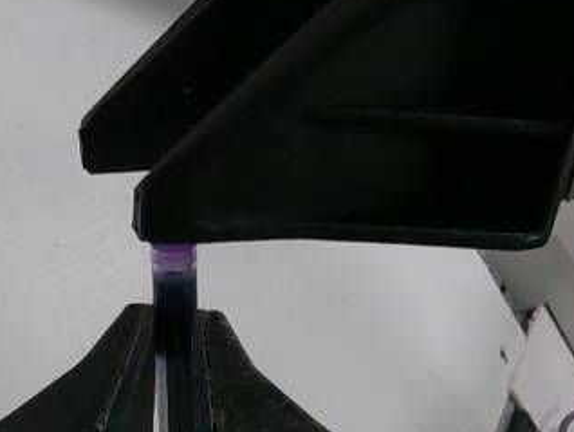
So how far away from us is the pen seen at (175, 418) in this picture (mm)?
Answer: 141 millimeters.
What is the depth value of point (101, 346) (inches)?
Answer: 4.5 inches.
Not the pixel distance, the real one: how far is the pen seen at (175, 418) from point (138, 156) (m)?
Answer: 0.057 meters.
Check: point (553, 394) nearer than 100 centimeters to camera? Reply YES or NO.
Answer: YES.
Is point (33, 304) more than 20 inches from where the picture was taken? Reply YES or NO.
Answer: NO.
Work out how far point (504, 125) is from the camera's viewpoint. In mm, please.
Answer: 139 millimeters.
